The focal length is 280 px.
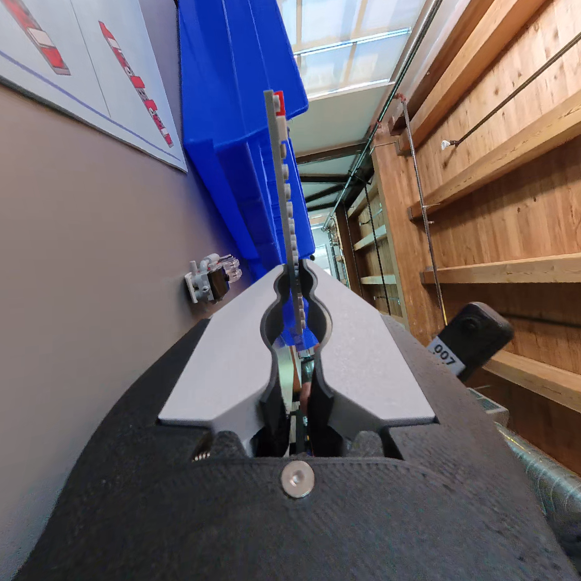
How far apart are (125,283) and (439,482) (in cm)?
11.9

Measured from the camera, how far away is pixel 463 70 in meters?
3.101

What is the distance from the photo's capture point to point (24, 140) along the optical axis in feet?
0.264

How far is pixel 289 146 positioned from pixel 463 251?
175.66 inches

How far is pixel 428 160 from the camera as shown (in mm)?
4539

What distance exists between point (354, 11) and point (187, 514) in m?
4.204

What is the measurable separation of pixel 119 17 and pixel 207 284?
0.155 m

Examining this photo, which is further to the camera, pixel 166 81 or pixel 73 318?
pixel 166 81

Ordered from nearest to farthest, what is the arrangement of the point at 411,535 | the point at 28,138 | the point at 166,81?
the point at 411,535
the point at 28,138
the point at 166,81

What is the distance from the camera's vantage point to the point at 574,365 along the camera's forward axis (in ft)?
8.925

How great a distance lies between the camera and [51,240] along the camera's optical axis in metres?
0.082

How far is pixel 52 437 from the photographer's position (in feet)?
0.228

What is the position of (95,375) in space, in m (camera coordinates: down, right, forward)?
(0.027, -0.061, 0.087)

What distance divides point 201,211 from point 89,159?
0.132 meters

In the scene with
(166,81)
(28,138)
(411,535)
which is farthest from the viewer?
(166,81)

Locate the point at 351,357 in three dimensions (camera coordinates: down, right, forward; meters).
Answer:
(0.020, 0.018, 0.079)

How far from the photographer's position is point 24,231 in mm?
74

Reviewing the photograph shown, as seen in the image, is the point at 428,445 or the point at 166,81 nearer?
the point at 428,445

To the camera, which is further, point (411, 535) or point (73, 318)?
point (73, 318)

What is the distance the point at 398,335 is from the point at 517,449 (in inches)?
140.79

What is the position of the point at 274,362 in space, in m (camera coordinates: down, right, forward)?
(0.021, -0.004, 0.079)

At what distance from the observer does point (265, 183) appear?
440mm

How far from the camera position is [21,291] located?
7.0 cm
